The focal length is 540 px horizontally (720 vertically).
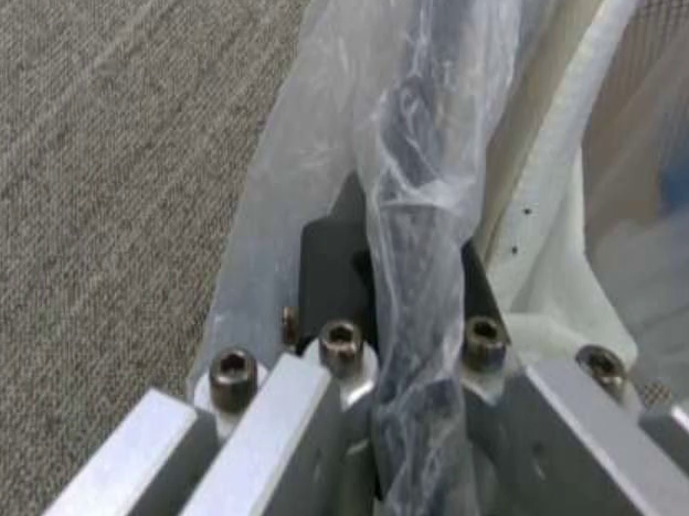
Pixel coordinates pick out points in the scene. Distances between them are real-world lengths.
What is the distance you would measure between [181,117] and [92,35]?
0.102m

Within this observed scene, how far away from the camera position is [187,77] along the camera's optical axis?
1.577 feet

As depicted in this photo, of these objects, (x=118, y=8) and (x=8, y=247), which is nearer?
(x=8, y=247)

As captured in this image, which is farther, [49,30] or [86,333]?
[49,30]

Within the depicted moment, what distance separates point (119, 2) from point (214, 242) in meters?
0.204

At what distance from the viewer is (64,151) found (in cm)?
43.7

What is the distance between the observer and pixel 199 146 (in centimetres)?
46.4

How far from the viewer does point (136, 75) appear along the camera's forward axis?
1.544ft

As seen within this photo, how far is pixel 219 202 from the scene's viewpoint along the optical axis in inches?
17.85

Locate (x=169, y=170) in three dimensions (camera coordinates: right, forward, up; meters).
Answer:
(-0.149, 0.453, 0.056)

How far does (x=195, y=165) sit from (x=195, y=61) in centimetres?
8.3

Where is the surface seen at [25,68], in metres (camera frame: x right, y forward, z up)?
(-0.276, 0.450, 0.123)

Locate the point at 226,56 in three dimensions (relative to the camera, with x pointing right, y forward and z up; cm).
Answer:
(-11.0, 49.5, 14.2)

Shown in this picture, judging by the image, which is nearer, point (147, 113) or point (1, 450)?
point (1, 450)

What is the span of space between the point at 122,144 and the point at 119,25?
95 millimetres

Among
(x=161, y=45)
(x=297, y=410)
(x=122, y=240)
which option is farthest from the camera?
(x=161, y=45)

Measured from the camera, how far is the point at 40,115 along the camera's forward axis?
0.441m

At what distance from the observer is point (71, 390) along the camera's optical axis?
0.388 metres

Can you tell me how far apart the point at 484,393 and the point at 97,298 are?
378 millimetres

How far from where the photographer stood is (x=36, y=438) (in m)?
0.374

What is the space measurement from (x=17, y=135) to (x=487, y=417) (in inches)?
17.95

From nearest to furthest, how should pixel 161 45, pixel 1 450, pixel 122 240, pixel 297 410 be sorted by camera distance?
pixel 297 410
pixel 1 450
pixel 122 240
pixel 161 45

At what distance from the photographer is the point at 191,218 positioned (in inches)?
17.49
